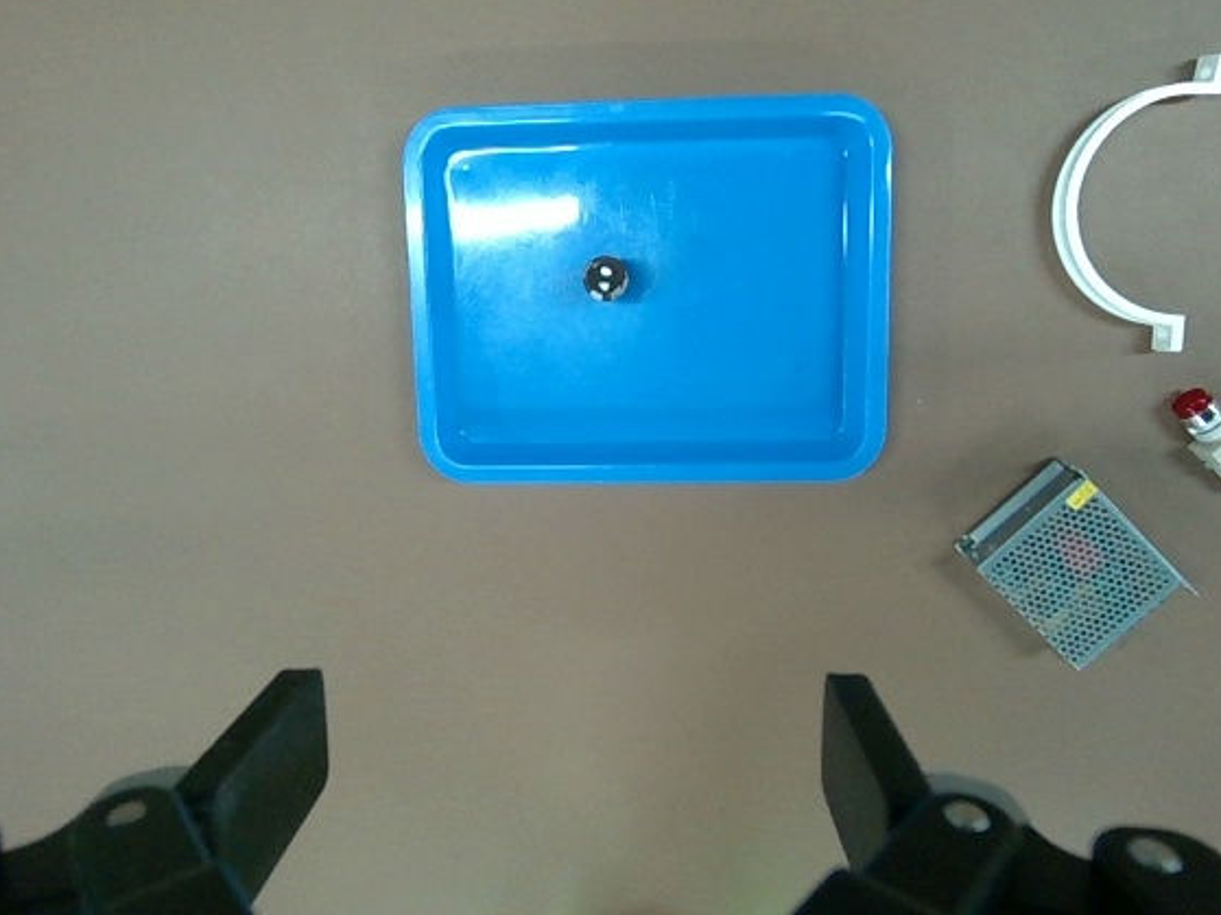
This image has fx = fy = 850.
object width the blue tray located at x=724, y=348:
33.5 centimetres
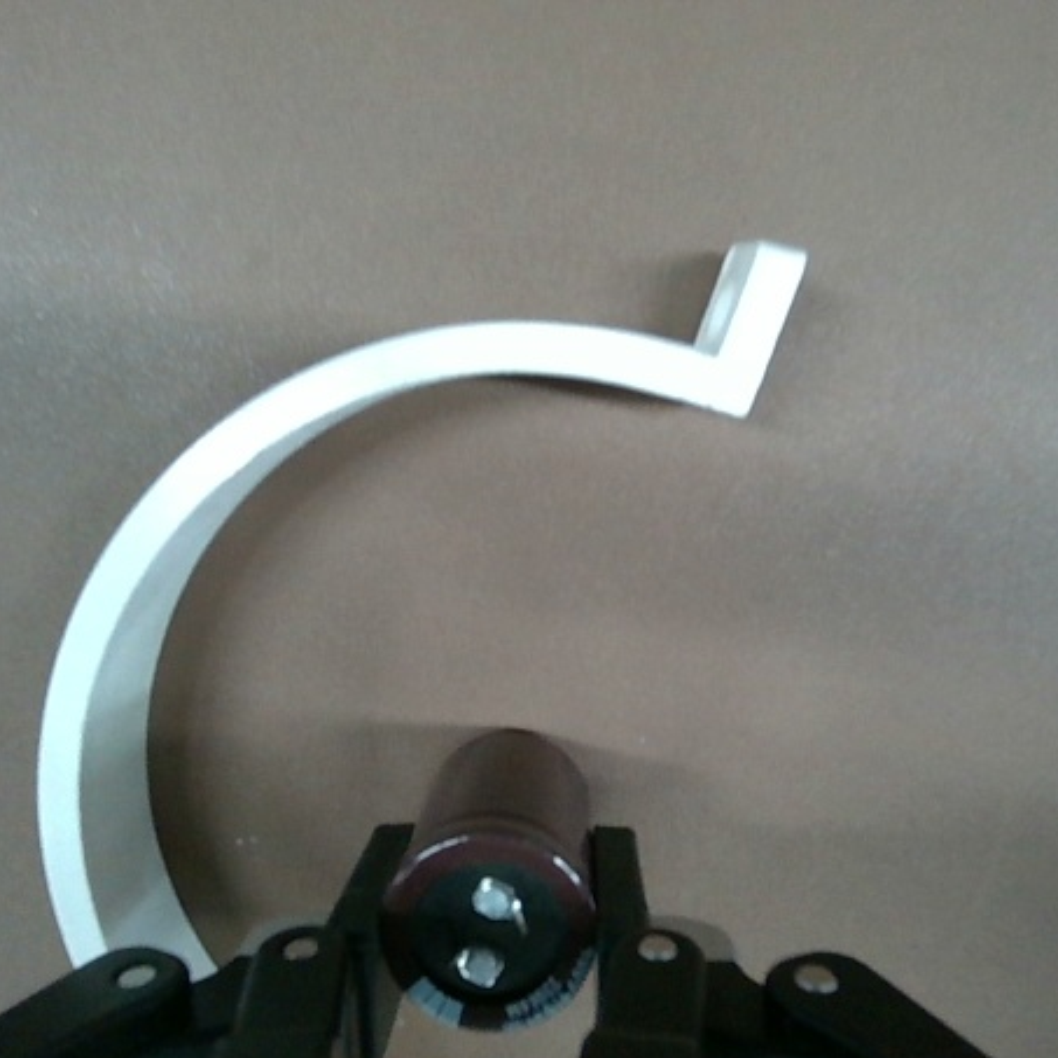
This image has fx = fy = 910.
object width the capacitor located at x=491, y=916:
2.7 centimetres
